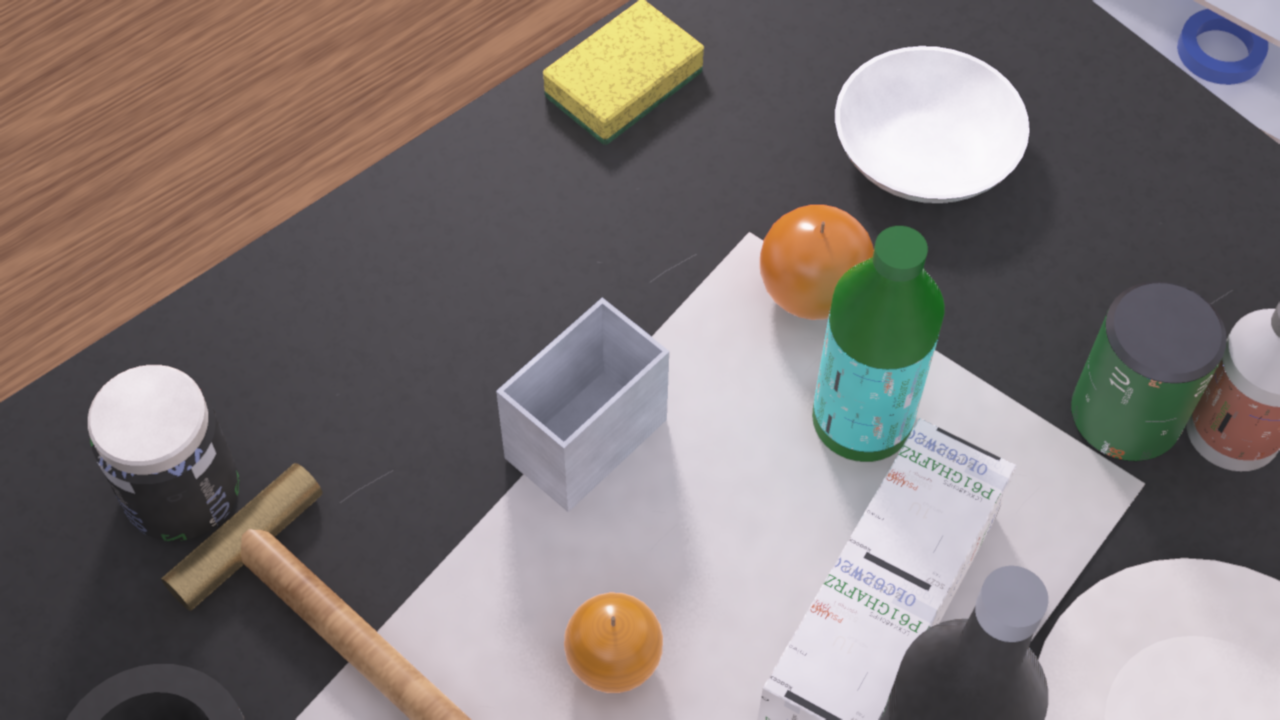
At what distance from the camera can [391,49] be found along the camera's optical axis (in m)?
2.434

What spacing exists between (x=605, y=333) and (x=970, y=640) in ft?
1.323

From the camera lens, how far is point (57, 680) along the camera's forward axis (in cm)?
110.0

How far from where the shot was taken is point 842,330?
1069mm

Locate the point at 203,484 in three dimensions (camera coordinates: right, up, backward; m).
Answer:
(-0.269, -0.077, -1.104)

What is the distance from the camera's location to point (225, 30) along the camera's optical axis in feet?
8.039

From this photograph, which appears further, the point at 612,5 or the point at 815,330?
the point at 612,5

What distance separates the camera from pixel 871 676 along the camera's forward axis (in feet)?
3.363

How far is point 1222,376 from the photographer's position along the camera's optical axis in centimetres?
112.5

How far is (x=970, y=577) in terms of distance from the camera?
1.137m

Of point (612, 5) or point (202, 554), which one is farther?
point (612, 5)

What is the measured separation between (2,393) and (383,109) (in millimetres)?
609

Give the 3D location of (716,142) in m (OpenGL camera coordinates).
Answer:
(0.056, 0.160, -1.318)

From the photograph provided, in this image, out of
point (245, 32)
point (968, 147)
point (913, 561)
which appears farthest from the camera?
point (245, 32)

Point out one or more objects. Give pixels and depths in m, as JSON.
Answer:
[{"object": "can", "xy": [1147, 370], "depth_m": 1.092}, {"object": "jar", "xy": [163, 452], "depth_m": 1.064}]

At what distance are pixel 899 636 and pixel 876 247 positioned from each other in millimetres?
225

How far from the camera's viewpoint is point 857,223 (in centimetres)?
120.5

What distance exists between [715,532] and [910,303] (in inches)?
8.26
